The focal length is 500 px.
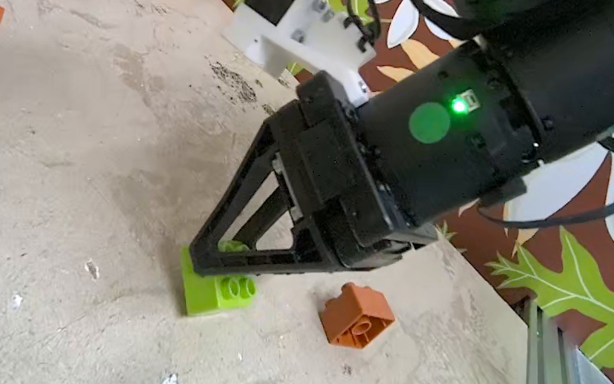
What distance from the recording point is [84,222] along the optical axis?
9.64 inches

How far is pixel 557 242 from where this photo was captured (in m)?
0.616

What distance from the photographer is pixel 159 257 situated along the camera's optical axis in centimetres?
26.5

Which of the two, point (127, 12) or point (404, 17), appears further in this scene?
point (404, 17)

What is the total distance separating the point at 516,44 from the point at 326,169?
8.1cm

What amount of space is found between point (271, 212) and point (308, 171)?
68mm

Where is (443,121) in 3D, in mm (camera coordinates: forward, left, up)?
(193, -51, 26)

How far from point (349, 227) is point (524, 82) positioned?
0.261ft

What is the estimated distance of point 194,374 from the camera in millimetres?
232

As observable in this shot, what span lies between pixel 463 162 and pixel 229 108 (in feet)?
0.958

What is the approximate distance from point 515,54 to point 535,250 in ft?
1.635

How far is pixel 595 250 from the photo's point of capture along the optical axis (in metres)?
0.602

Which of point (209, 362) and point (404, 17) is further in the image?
point (404, 17)

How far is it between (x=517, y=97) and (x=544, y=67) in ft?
0.041

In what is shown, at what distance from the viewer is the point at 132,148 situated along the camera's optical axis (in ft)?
1.018

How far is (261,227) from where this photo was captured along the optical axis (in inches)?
10.41

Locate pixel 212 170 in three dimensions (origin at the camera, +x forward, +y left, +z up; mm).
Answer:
(357, 70, 16)

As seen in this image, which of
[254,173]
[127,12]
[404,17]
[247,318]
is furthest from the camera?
[404,17]

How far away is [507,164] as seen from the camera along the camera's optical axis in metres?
0.190

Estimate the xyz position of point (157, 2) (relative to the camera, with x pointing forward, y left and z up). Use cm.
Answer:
(50.4, 15.9, 18.8)

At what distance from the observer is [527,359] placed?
0.511 m

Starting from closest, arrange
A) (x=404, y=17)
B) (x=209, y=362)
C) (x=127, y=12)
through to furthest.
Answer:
1. (x=209, y=362)
2. (x=127, y=12)
3. (x=404, y=17)

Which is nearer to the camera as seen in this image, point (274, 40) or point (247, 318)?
point (274, 40)
